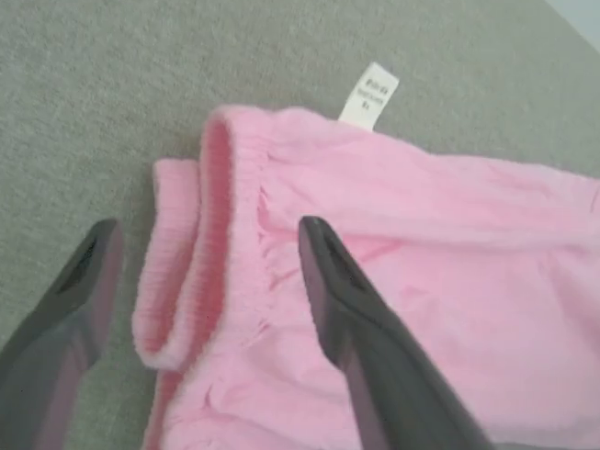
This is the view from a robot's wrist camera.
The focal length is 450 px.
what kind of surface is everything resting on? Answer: a grey, fabric-like surface
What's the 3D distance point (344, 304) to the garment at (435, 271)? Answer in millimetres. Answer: 166
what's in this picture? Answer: a soft pink piece of fabric, partly folded with a white tag sticking out, lies on a grey surface between two dark gripper fingers.
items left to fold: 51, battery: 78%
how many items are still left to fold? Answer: there are 51 items left to fold.
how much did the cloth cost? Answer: i can't tell the price from a photo.
